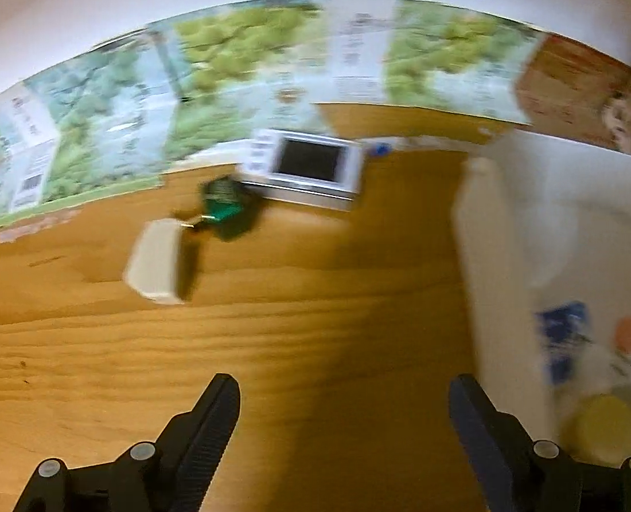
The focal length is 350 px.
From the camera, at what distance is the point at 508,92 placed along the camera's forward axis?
338 millimetres

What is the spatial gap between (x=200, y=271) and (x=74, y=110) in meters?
0.257

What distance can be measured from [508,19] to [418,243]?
24.5 cm

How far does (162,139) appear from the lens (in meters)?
0.309

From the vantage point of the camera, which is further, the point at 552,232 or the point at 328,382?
the point at 552,232

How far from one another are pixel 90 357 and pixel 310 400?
0.178 meters

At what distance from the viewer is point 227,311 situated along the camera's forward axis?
0.807 feet

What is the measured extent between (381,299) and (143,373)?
0.608 feet

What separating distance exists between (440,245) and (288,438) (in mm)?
184

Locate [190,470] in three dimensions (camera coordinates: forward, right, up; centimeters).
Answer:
(6.8, -3.1, -4.9)

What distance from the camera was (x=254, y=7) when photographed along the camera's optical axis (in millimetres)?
244

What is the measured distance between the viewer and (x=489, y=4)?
0.235 meters

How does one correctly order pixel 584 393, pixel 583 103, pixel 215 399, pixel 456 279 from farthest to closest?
1. pixel 583 103
2. pixel 456 279
3. pixel 584 393
4. pixel 215 399

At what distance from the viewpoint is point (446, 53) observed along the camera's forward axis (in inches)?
11.85

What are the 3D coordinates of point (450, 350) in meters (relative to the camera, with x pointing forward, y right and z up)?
(0.235, 0.097, -0.067)

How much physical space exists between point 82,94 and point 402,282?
36.8cm

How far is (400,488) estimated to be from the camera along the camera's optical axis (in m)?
0.197

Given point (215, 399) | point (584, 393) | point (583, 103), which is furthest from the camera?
point (583, 103)

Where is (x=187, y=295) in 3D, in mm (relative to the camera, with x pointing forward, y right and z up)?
(251, -96, -28)

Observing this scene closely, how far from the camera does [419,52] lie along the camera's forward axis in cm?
30.2

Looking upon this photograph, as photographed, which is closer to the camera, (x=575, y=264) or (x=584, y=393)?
(x=584, y=393)

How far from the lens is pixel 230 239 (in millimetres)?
264

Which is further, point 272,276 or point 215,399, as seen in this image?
point 272,276
